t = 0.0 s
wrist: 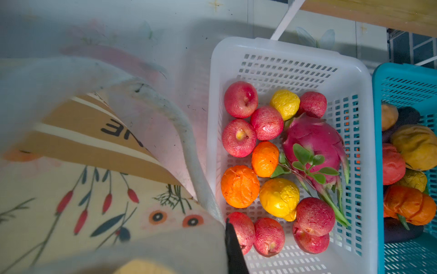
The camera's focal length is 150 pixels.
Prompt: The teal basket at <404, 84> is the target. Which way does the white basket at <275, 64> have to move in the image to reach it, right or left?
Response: right

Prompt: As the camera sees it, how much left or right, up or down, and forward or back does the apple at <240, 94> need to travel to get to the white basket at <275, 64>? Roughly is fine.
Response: 2 inches right; 2 inches up; 0 inches back

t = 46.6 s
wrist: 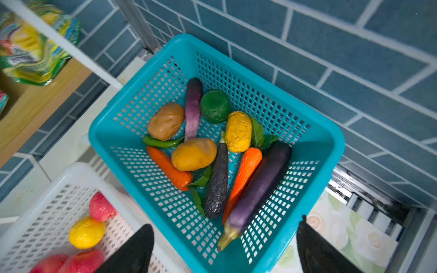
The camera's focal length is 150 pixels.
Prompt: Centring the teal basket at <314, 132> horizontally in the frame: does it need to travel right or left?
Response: left

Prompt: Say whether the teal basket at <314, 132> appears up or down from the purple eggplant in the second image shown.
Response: up

